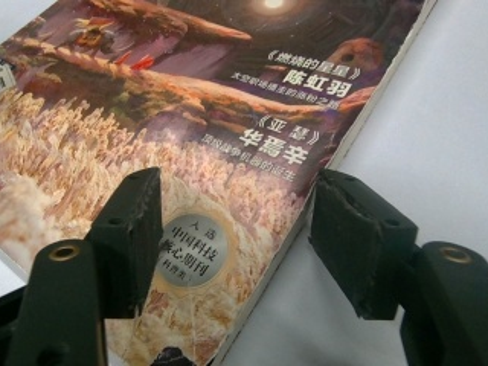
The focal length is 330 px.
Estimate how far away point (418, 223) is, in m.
0.10
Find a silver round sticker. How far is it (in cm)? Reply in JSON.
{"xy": [194, 240], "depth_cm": 10.0}
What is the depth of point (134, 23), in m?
0.16
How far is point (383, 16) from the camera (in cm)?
12.5
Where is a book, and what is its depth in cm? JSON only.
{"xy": [217, 90], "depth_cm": 13.2}
